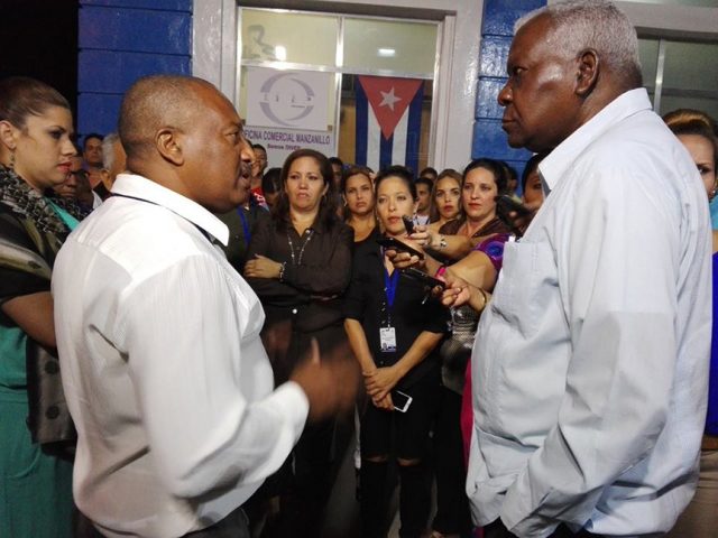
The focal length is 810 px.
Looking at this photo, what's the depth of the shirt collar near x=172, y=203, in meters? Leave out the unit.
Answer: 1.554
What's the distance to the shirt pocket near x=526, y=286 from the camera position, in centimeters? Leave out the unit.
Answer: 156.3
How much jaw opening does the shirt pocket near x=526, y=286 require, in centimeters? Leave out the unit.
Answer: 11.8
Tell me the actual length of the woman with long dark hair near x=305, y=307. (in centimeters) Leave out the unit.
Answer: 133.9
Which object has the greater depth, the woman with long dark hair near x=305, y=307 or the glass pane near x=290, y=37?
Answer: glass pane
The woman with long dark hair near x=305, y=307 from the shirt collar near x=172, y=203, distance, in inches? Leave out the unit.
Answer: 52.0
